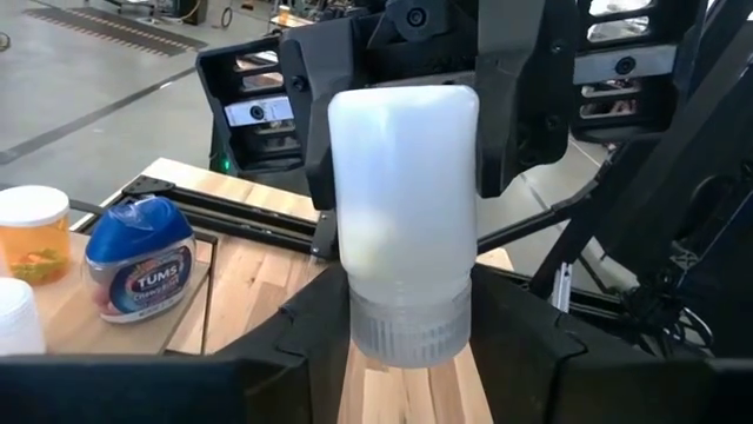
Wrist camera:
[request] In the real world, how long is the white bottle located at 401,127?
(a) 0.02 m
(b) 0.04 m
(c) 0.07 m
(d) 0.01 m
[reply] c
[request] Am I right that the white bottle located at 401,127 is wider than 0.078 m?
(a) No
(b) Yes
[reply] a
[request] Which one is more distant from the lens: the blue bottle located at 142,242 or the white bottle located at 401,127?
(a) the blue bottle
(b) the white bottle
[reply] a
